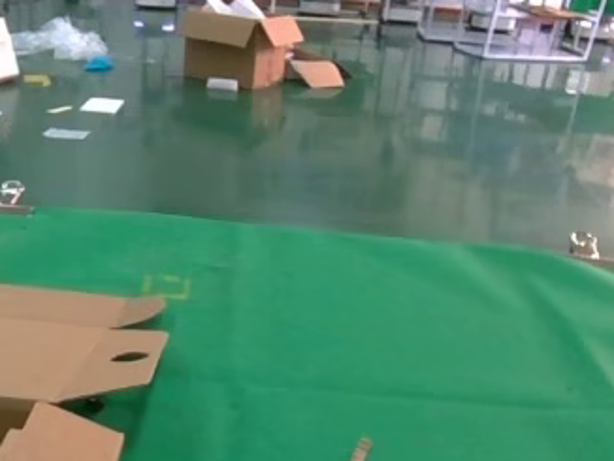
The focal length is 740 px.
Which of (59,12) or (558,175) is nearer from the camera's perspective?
(558,175)

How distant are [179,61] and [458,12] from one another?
2368mm

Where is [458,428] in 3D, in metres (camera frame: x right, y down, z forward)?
(0.097, 0.129, 0.499)

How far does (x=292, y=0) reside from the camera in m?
5.49

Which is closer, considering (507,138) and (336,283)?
(336,283)

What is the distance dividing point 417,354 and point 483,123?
3534mm

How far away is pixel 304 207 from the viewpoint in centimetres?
281.3

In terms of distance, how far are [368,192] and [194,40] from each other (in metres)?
1.72

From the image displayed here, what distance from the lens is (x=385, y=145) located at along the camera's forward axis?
3.50m

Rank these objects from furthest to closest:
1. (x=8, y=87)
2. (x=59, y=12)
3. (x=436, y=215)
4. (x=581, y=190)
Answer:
(x=59, y=12) > (x=8, y=87) > (x=581, y=190) > (x=436, y=215)

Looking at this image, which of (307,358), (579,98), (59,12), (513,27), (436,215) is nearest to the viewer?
(307,358)

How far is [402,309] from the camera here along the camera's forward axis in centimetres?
63.3

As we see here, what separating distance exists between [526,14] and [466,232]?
10.424ft

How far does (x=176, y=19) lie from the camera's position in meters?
5.34

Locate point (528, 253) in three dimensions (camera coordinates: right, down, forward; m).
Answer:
(0.211, 0.022, 0.752)

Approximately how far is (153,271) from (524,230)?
2.39 meters

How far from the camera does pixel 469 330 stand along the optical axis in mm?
614

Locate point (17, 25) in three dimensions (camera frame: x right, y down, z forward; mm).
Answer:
(-1927, -1380, 4729)

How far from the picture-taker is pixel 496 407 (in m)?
0.53

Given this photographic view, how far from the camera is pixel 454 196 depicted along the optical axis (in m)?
3.05

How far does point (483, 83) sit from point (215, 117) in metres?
1.83

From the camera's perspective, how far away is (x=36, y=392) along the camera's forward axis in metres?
0.39

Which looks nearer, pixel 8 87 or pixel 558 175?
pixel 558 175
